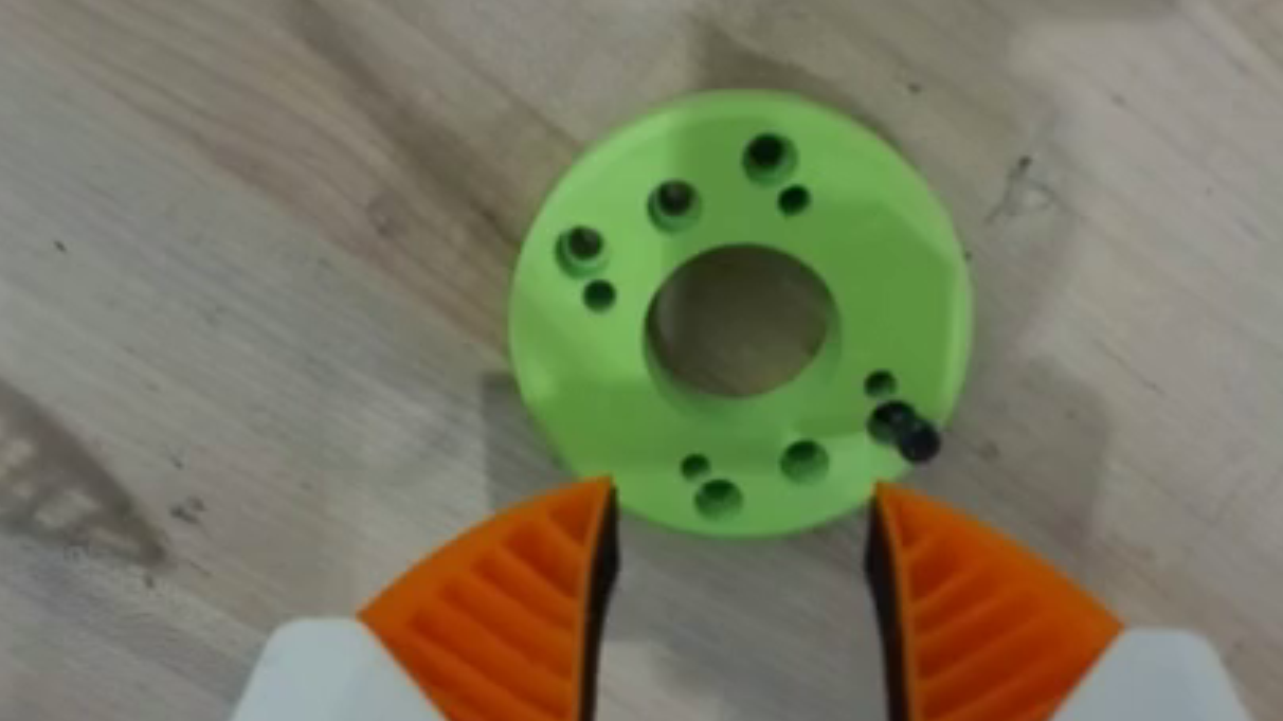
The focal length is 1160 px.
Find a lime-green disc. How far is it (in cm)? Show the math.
Location: (738, 468)
Edge pixels: (566, 174), (868, 417)
Size in the image = √((868 − 566)² + (417 − 174)²) = 388 px
Real size ≈ 7.7 cm
Depth = focal length × real size ÷ size in the image = 1160 × 7.7 ÷ 388 = 23.0 cm
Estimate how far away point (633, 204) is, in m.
0.216
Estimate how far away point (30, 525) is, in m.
0.261
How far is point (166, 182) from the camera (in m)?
0.231
